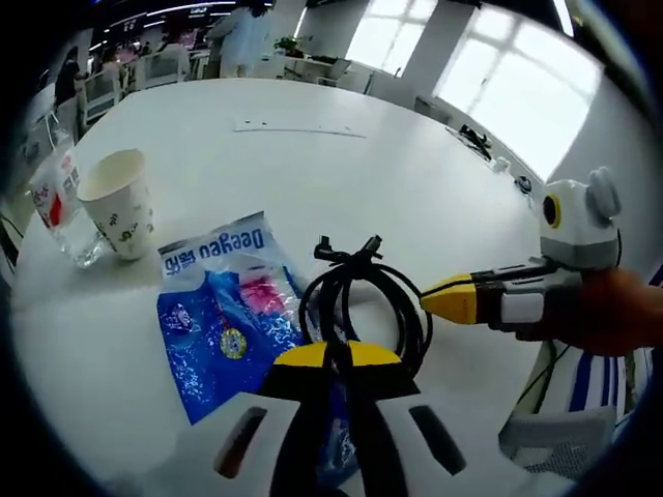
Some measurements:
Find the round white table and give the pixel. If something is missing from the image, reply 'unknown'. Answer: (x=311, y=176)
